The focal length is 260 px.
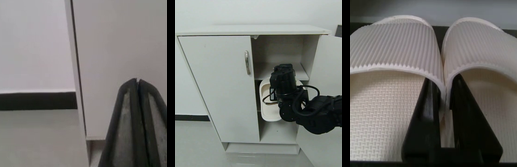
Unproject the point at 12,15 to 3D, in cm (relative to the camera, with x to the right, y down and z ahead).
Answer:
(-18.1, -17.4, 72.1)

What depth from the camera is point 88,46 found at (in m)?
0.454

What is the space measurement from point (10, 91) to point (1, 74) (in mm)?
65

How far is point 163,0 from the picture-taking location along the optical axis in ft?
1.334

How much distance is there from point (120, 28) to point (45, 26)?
34.2cm

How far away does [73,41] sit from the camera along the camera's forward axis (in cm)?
44.4

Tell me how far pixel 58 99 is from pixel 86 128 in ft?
0.995

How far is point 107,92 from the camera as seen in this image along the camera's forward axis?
515mm

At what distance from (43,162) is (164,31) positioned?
0.488 metres

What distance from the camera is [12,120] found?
33.87 inches

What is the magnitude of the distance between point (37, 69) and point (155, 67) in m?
0.427

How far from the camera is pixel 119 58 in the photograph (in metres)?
0.470

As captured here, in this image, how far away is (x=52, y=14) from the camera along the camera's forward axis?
0.710m

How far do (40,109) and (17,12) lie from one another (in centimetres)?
31.7

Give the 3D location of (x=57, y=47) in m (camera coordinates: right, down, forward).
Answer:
(-0.071, -0.100, 0.766)

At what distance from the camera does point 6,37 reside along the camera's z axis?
758 millimetres

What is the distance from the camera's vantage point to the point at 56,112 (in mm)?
868

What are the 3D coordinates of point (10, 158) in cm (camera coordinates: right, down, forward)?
(-20.2, 21.0, 74.9)
